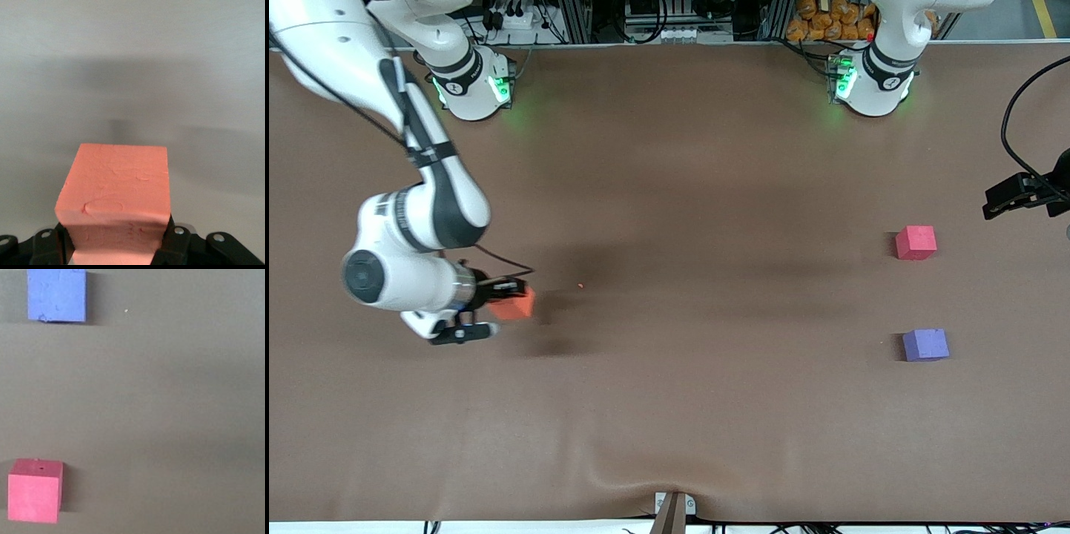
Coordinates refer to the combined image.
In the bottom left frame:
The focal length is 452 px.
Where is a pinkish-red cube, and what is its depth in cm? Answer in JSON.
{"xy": [35, 490], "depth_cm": 53.5}
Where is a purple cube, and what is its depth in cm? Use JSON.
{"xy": [56, 293], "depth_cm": 48.5}
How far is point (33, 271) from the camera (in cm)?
48.0
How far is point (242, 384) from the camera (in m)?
0.564
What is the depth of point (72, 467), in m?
0.589
